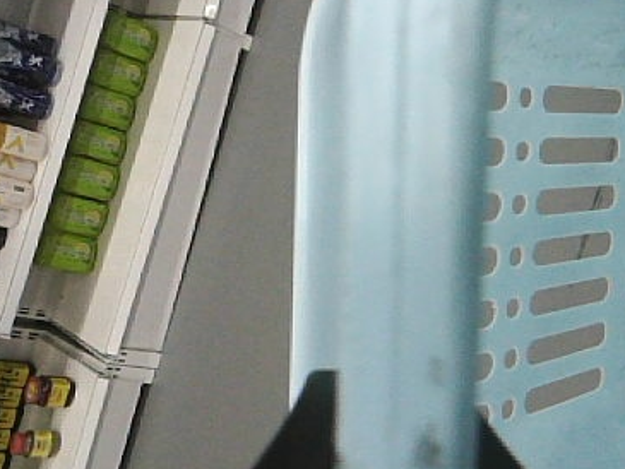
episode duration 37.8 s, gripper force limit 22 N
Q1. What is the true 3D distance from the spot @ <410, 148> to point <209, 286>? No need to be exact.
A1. 2.1m.

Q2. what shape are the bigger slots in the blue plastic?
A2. long rounded rectangles

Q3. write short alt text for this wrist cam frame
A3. A light blue slotted plastic basket close to the camera, with stocked store shelves and a grey floor behind it.

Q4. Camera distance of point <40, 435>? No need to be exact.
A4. 2.2m.

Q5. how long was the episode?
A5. The episode lasted 37.8 s.

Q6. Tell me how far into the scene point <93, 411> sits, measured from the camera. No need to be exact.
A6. 2.2m.

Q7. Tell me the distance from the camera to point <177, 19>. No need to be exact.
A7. 2.2m.

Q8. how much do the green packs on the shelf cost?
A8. can't tell from the photo

